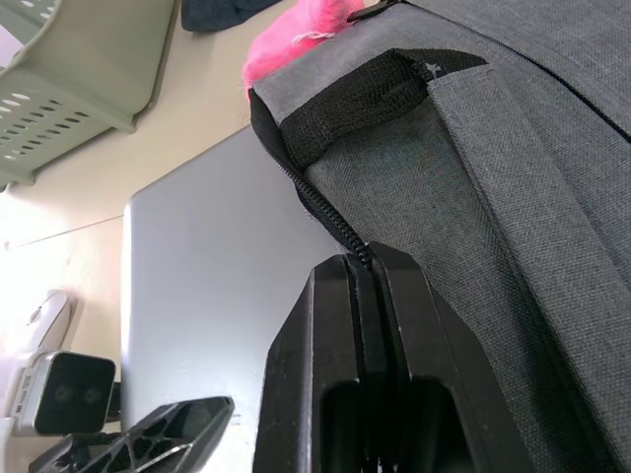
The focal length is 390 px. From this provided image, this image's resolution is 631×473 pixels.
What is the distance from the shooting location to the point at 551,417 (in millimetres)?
79

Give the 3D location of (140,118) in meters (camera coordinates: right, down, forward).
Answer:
(-0.196, -0.132, 0.436)

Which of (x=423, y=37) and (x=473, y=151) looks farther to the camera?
(x=423, y=37)

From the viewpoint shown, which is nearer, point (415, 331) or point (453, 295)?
point (415, 331)

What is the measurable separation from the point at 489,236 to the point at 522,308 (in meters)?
0.019

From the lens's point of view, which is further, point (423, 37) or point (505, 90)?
point (423, 37)

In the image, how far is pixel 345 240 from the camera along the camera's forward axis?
0.098m

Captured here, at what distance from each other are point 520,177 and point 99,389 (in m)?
0.229

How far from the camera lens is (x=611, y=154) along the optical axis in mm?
101

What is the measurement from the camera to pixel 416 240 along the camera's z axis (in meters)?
0.106

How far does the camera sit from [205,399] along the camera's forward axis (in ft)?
0.545

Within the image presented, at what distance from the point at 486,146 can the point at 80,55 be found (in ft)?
1.301

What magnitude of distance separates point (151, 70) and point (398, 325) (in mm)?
462

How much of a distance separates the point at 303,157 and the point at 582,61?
0.289 feet

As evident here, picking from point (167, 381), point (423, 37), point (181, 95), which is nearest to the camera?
point (423, 37)

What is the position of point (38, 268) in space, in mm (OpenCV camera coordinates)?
(-293, 35, 410)

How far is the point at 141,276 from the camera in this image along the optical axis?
223 millimetres

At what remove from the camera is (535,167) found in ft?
0.307

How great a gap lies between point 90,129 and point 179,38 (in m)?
0.154

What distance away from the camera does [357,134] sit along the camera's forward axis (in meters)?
0.124

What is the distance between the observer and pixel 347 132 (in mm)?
120

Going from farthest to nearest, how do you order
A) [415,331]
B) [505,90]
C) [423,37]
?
1. [423,37]
2. [505,90]
3. [415,331]

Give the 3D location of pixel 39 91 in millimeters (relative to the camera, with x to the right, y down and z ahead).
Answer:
(-271, -143, 380)
